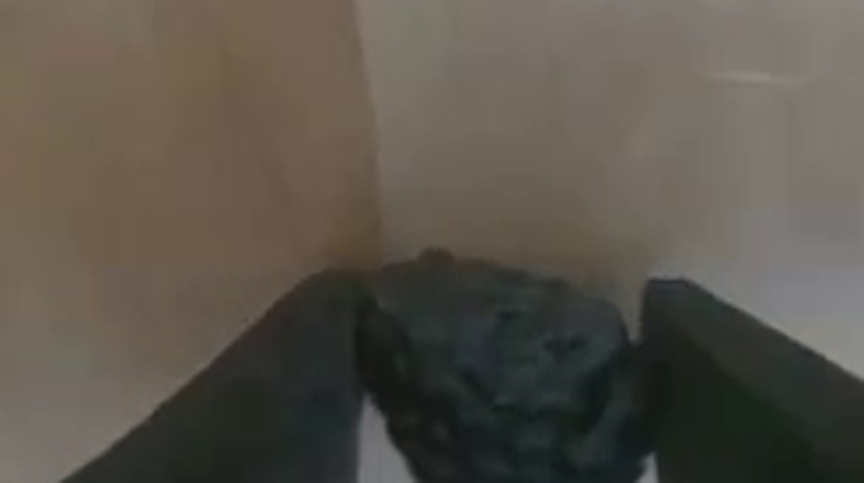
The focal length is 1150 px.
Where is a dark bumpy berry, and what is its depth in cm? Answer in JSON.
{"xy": [501, 397], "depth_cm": 9.4}
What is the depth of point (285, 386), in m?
0.09
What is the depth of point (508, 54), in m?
0.10
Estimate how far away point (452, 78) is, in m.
0.10
